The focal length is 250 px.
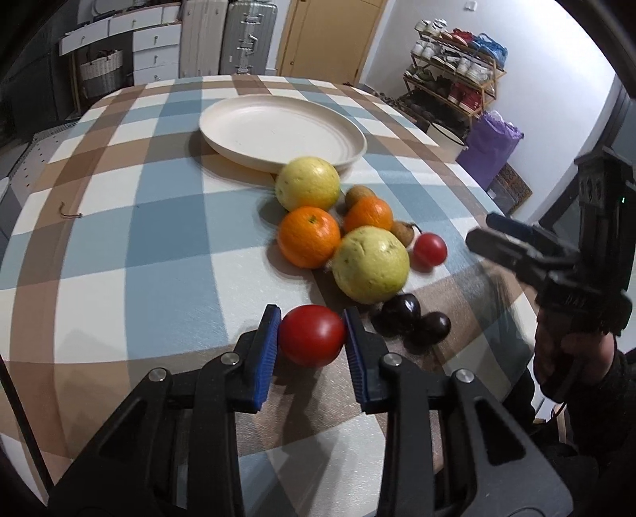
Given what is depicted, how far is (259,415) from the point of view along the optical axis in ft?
0.346

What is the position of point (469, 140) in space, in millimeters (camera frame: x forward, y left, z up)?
(1119, -935, 639)

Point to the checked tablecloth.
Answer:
(139, 239)

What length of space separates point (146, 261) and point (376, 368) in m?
0.155

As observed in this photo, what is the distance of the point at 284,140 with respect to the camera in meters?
0.268

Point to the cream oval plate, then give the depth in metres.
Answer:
(278, 131), 0.278 metres

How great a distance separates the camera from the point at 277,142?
0.262m

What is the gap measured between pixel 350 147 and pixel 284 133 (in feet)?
0.275

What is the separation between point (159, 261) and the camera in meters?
0.144

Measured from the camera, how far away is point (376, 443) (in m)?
0.106

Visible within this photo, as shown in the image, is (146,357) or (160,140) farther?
(160,140)

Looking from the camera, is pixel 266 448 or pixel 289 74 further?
pixel 289 74

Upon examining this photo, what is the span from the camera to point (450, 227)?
25.3 centimetres

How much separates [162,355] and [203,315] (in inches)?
1.42

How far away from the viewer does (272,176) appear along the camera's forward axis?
0.739 ft

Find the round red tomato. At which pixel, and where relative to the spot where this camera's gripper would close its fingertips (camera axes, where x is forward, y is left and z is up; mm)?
(312,335), offset (-29, -1, -3)

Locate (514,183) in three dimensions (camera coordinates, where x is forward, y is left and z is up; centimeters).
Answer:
(106.9, -123.9, 40.1)

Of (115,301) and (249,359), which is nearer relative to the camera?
(249,359)

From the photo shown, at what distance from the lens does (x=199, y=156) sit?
0.223m

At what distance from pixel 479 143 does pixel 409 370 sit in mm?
1490
